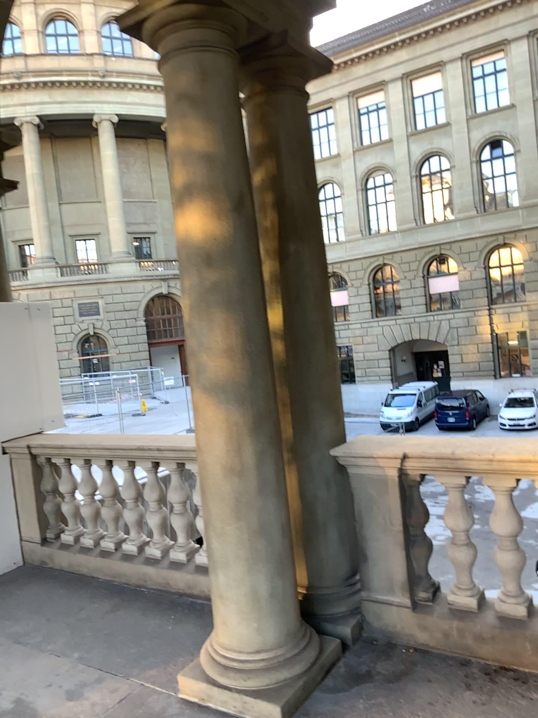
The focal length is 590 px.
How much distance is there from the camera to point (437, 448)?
9.43 ft

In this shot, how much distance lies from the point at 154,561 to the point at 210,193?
263 cm

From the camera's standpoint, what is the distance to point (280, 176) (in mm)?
3189

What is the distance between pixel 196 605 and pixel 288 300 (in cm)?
195

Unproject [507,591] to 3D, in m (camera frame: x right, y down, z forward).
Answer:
(1.12, 1.12, 2.78)

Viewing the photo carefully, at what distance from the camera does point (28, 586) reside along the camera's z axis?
423cm

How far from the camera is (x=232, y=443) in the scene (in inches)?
104

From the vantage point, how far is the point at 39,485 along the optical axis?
15.3 feet

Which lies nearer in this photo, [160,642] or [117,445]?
[160,642]

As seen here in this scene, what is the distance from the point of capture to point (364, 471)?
3.04 m

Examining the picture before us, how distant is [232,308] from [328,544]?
1.44 meters

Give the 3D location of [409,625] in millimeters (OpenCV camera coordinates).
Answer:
(709, 1374, 2979)

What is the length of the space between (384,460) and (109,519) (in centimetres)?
231

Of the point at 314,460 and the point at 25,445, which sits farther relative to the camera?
the point at 25,445

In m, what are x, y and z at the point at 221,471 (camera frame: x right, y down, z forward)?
(-0.21, 0.54, 2.66)

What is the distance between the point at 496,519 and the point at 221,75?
2.39 meters

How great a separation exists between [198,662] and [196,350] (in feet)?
4.80

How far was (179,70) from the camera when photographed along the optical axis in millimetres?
2621

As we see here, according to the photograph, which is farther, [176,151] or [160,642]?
[160,642]

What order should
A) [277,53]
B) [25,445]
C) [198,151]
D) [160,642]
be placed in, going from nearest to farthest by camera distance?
[198,151], [277,53], [160,642], [25,445]

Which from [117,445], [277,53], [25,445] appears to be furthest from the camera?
[25,445]

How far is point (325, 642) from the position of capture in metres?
2.88

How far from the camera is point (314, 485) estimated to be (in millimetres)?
3197
